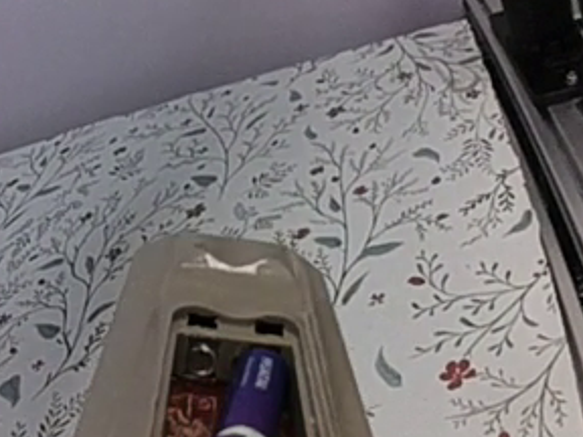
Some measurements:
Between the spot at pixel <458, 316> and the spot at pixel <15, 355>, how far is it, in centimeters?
approximately 31.4 cm

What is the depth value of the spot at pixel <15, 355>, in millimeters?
approximately 474 mm

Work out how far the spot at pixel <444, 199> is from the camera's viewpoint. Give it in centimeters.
approximately 46.1 cm

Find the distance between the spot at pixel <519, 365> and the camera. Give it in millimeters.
approximately 327 mm

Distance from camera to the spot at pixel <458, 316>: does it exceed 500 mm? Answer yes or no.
no

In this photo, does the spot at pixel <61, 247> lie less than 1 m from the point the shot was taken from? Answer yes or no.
yes

